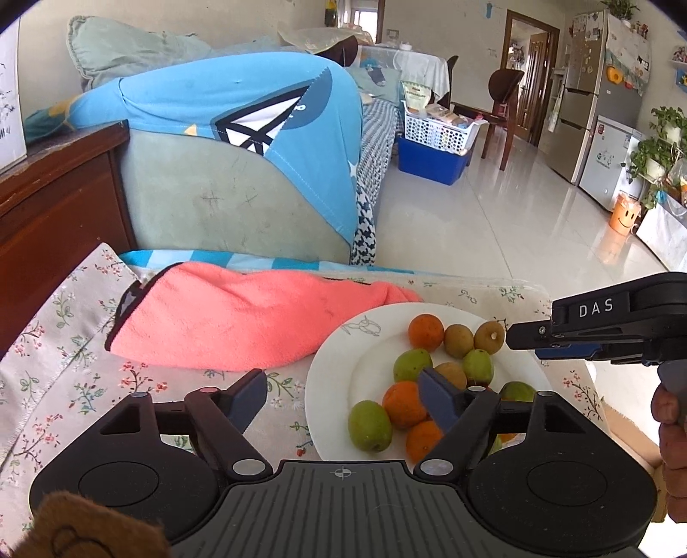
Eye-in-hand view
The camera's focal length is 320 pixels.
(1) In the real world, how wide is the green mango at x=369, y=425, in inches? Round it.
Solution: Approximately 1 in.
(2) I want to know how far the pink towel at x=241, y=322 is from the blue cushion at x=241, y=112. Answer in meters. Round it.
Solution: Roughly 0.22 m.
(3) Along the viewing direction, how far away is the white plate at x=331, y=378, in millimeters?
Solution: About 236 mm from the camera.
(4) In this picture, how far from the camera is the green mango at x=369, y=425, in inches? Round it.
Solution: It's roughly 7 in from the lens.
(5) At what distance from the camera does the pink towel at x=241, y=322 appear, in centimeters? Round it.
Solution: Somewhere near 26 cm.
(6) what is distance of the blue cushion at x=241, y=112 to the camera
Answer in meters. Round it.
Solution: About 0.29 m from the camera.
